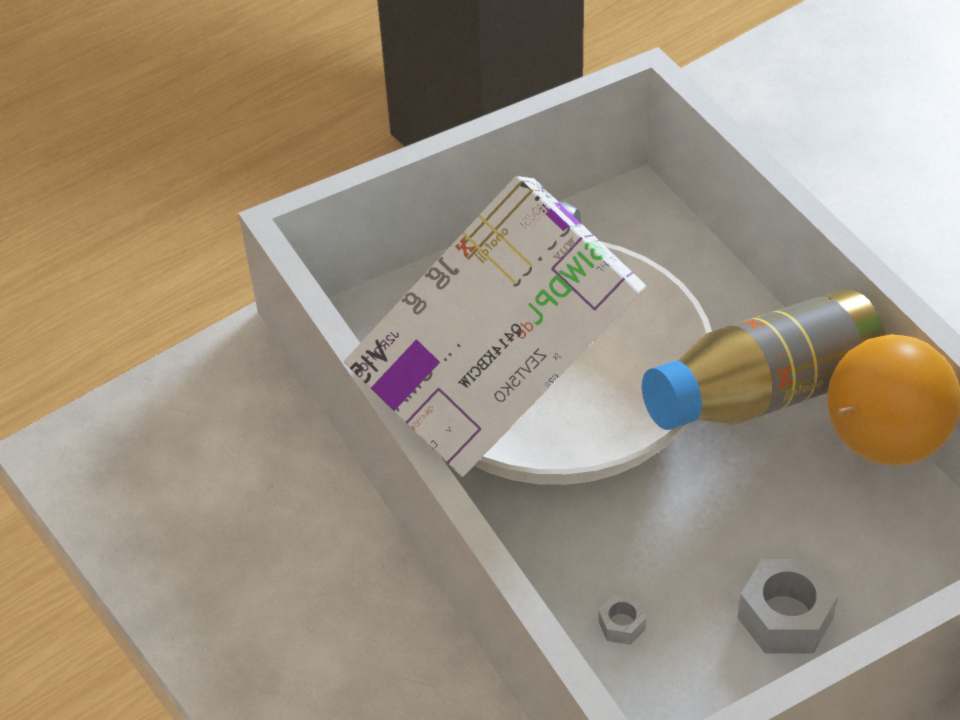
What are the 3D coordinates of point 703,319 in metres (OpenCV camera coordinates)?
(0.113, -0.021, 0.855)

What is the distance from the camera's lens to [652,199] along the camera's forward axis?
97.7 centimetres

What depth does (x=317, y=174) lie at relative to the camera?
2.222m

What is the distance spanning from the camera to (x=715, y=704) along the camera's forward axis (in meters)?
0.756

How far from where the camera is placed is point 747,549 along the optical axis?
31.95 inches

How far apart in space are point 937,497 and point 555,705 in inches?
9.44

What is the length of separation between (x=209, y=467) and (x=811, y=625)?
1.021 ft

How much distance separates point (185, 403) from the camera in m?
0.890

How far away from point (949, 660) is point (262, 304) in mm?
402

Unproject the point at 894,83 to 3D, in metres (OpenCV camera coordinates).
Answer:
(0.256, -0.171, 1.043)

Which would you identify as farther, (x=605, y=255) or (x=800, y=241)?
(x=800, y=241)

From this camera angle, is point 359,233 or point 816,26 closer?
point 359,233

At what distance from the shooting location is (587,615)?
790mm

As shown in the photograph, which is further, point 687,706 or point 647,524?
point 647,524

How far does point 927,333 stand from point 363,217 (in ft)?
0.987

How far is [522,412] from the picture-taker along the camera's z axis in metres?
0.747

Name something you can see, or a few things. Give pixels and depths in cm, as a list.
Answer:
- bottle (760,362): 78.4 cm

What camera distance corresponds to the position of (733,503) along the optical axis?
32.68 inches
